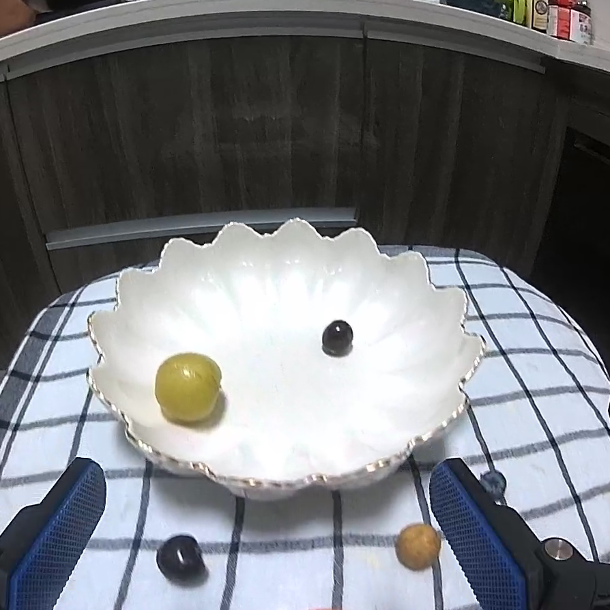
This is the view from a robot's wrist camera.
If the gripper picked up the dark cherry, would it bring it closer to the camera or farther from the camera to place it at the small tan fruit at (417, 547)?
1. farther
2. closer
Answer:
2
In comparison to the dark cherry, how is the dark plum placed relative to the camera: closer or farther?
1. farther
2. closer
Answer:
2
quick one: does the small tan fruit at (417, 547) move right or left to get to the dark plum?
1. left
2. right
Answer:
1
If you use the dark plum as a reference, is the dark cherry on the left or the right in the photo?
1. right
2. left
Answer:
1
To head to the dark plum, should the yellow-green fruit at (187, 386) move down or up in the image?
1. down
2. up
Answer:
1
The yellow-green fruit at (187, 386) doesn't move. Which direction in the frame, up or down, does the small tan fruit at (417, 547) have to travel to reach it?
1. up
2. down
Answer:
1
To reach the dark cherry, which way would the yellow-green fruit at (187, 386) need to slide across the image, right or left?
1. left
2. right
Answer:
2
